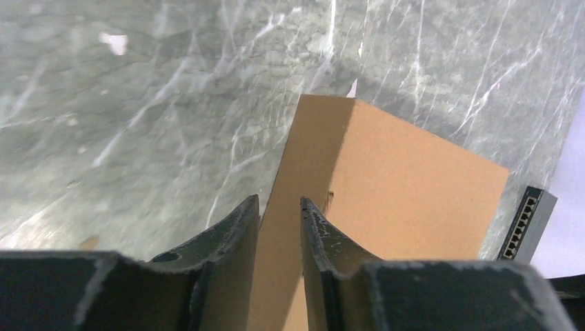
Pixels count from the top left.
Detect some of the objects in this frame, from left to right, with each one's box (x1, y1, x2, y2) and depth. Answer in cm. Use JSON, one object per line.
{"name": "brown cardboard box", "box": [248, 95, 508, 331], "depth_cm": 22.6}
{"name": "black power strip", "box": [497, 186, 557, 263], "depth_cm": 53.4}

